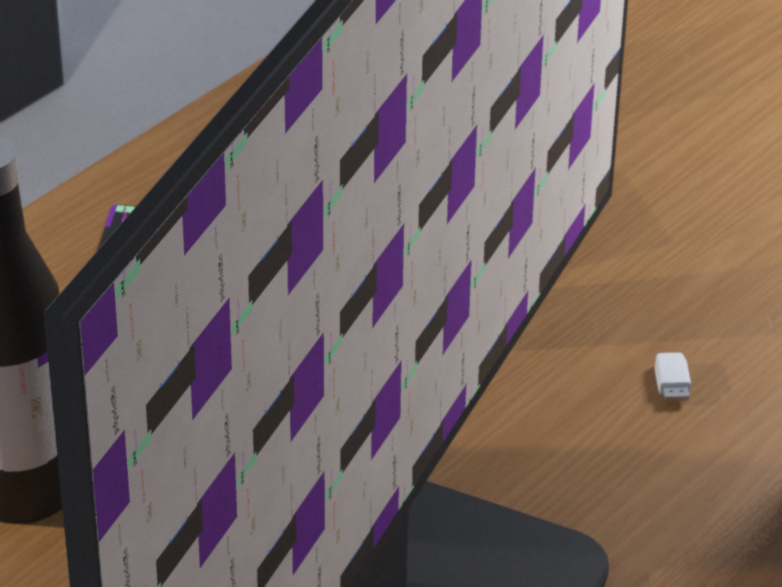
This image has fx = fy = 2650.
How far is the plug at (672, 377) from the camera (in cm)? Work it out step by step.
Actual size ≈ 1.8 cm
Opposite edges: (656, 377), (688, 377)
Size in the image = 688 − 656 = 32 px
Distance from the camera = focal length × actual size ÷ size in the image = 2650 × 1.8 ÷ 32 = 149.1 cm
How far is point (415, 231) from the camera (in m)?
1.205
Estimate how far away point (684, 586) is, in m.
1.412
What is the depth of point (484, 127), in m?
1.255
